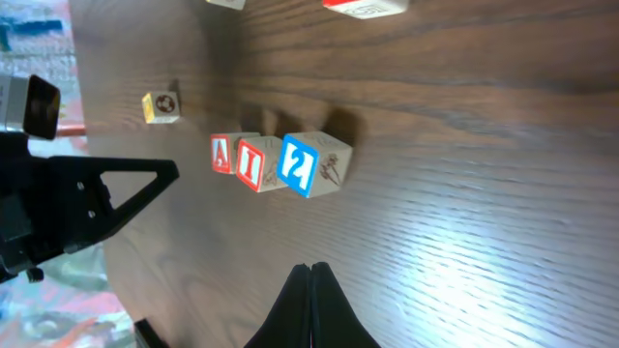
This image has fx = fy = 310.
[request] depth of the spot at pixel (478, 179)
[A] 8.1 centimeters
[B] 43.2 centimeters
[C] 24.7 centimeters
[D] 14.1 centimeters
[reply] [D]
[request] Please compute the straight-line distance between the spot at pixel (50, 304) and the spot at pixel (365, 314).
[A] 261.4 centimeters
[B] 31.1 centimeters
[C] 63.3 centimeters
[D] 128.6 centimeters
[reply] [D]
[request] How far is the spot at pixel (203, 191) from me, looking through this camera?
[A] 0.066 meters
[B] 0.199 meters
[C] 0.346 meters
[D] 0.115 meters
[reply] [C]
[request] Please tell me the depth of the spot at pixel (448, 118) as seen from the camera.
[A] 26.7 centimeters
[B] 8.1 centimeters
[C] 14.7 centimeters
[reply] [C]
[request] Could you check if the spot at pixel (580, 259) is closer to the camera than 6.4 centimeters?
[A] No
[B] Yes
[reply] [A]
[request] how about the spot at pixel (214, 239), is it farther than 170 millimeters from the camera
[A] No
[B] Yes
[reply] [B]
